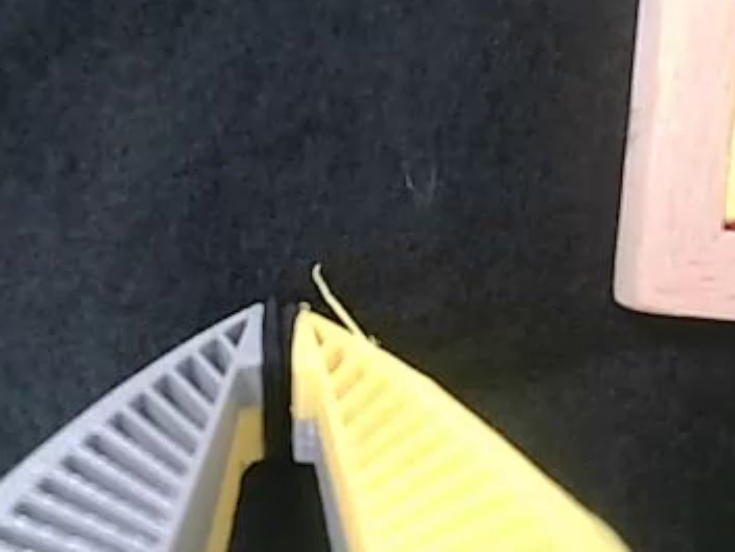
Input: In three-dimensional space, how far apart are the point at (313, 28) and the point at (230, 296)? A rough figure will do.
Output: 4 cm.
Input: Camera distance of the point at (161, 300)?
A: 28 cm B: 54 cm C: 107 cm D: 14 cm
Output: D
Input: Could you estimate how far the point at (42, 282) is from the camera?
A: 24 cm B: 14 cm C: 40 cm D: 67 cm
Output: B
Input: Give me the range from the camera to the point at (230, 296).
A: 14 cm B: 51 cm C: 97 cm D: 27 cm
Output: A
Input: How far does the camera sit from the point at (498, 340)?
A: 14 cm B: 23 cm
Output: A
